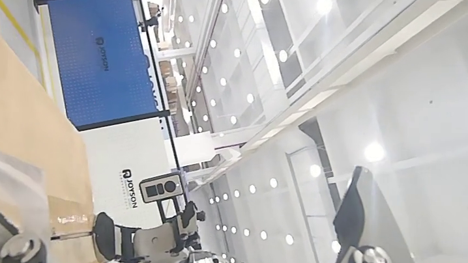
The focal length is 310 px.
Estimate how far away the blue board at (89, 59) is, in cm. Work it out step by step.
Physical size: about 90.3 cm
Edge pixels: (58, 66), (142, 50)
Size in pixels = sqrt((142 - 58)^2 + (66 - 50)^2) = 86 px
Distance from the camera = focal length * physical size / size in pixels = 310 * 90.3 / 86 = 325.5 cm
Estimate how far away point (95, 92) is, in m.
3.254
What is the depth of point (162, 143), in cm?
321.1
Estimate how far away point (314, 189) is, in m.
5.573
